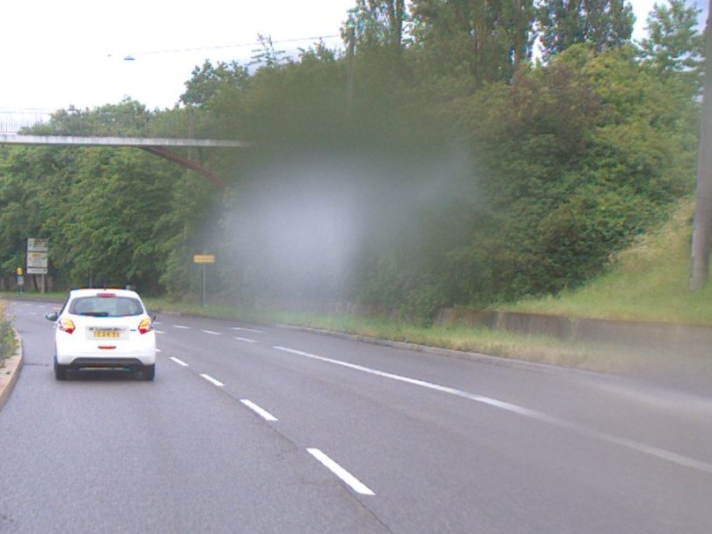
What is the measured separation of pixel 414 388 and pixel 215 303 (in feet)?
169

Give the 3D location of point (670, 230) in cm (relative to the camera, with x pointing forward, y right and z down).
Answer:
(3726, 792, -86)

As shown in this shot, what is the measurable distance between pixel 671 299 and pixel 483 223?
9727mm

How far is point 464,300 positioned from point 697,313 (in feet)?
49.9

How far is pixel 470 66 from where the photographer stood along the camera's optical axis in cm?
6689

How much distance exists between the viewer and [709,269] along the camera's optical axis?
31266 mm

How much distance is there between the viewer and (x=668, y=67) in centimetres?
5146

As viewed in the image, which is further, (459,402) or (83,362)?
(83,362)

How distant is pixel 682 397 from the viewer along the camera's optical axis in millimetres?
21672

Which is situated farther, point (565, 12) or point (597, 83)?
point (565, 12)

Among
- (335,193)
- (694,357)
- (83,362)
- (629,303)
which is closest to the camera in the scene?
(83,362)

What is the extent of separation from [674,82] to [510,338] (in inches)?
809

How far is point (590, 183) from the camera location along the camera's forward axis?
39.5 m

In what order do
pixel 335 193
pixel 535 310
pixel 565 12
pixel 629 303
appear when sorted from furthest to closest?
pixel 565 12 > pixel 335 193 > pixel 535 310 > pixel 629 303

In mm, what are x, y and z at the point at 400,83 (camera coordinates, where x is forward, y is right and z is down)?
(78269, 2336, -9521)

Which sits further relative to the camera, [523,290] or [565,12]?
[565,12]

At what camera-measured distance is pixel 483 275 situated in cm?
3903

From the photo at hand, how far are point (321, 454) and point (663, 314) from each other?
1684cm

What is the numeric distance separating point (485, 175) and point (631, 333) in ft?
38.4

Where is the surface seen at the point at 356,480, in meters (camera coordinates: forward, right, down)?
(11.59, 0.01, 1.66)

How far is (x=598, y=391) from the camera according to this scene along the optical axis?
891 inches

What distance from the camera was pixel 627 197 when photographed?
3901 cm

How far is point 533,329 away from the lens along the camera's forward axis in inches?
1365
